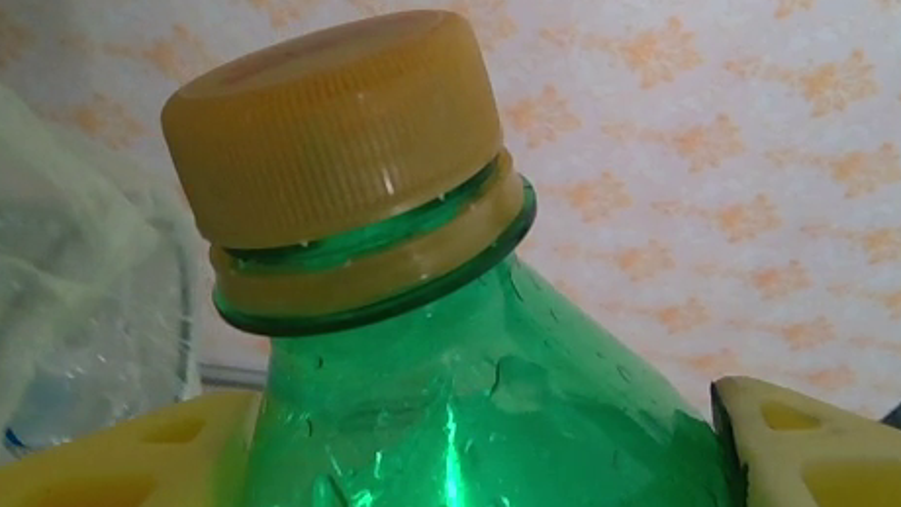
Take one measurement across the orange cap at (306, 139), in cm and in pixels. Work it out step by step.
Real span: about 3.2 cm
Endpoints: (182, 181), (486, 80)
Apparent span = sqrt((486 - 182)^2 + (181 - 80)^2) = 320 px
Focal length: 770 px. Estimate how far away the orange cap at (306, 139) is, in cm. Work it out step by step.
Depth = focal length * real span / apparent span = 770 * 3.2 / 320 = 7.7 cm
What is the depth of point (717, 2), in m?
0.47
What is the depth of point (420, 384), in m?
0.08
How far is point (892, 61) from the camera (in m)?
0.50
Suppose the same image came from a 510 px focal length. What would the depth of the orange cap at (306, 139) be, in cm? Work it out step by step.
Depth = focal length * real span / apparent span = 510 * 3.2 / 320 = 5.1 cm
